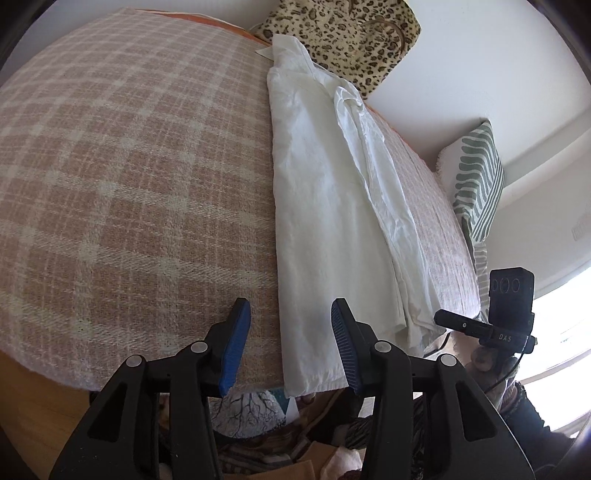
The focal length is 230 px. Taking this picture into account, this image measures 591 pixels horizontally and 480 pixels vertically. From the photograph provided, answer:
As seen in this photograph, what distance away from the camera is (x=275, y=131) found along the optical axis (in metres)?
0.20

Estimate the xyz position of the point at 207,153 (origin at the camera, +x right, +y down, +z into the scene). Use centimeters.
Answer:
(-6.7, -7.4, 16.3)

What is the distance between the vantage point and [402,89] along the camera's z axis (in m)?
0.58

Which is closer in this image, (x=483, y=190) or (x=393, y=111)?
(x=393, y=111)

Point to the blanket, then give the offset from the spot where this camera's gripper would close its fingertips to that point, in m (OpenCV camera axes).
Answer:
(129, 192), offset (-0.102, -0.068, -0.017)

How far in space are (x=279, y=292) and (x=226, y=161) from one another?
0.365 feet

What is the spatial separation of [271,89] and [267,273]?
0.773ft

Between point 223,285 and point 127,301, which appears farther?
point 223,285

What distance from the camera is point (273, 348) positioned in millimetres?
133

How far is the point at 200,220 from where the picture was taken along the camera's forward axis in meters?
0.14

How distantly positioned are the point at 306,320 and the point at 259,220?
0.259 feet

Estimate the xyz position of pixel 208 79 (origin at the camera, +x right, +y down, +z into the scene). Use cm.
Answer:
(-9.8, -19.5, 20.1)

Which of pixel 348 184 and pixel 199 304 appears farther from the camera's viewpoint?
pixel 348 184

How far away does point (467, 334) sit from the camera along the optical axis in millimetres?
192

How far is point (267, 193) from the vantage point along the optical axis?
0.18 meters

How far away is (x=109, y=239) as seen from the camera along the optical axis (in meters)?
0.10

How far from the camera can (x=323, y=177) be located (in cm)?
20.3

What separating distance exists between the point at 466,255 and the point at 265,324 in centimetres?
80.2
